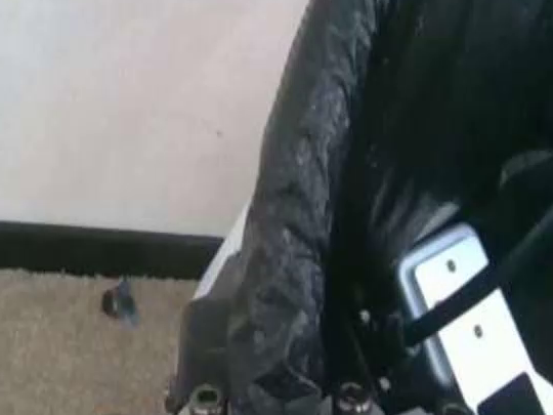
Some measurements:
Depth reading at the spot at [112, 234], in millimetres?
Approx. 566 mm

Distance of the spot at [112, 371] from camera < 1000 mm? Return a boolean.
True

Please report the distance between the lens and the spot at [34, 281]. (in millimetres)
Approx. 556 mm

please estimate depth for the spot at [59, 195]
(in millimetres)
Approx. 525 mm

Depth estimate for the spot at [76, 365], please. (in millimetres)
Approx. 517 mm

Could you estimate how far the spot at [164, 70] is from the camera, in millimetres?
Approx. 473 mm

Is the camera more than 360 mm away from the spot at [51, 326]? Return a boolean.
True

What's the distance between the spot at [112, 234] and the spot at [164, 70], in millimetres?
Approx. 175 mm

